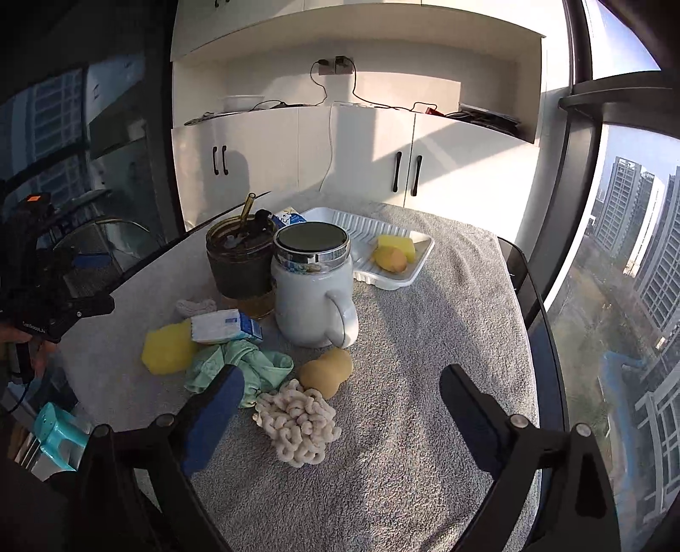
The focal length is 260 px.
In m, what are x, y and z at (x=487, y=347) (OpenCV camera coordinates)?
(0.192, 0.069, 0.300)

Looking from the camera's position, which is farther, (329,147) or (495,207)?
(329,147)

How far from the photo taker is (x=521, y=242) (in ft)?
2.211

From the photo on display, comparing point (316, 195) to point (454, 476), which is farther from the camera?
point (316, 195)

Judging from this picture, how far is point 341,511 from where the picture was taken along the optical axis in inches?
6.04

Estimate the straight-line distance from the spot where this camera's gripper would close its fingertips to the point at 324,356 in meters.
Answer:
0.118

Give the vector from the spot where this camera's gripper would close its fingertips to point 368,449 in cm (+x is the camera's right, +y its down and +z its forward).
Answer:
(2.3, 9.9, 7.1)

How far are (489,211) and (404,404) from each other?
68.6 cm

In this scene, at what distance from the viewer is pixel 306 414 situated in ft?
0.641

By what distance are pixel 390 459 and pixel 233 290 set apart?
241mm

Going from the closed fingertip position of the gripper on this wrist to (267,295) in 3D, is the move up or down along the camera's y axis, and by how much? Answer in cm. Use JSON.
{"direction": "up", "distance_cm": 3.5}

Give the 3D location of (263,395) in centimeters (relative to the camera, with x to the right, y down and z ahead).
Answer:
(-6.9, 9.0, 21.3)

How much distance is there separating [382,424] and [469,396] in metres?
0.164

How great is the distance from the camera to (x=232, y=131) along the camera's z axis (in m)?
0.824

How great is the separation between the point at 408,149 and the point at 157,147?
3.961ft

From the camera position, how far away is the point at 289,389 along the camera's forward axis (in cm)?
21.4

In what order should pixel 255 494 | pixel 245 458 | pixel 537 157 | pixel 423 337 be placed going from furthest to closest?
pixel 537 157, pixel 423 337, pixel 245 458, pixel 255 494

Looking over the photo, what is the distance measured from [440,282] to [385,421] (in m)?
0.264

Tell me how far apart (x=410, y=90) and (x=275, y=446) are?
1.250 m

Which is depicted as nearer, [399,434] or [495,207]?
[399,434]

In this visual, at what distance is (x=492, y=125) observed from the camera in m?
0.593

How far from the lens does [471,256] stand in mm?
493

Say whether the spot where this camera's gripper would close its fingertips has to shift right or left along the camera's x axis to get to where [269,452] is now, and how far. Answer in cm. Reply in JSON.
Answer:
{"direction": "left", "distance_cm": 6.4}

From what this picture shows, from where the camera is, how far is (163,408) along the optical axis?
0.207 metres

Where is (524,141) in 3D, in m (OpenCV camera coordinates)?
(0.524, -0.438, 0.508)

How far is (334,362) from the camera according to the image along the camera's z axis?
0.238 m

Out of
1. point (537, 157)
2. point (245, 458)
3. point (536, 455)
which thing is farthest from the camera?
point (537, 157)
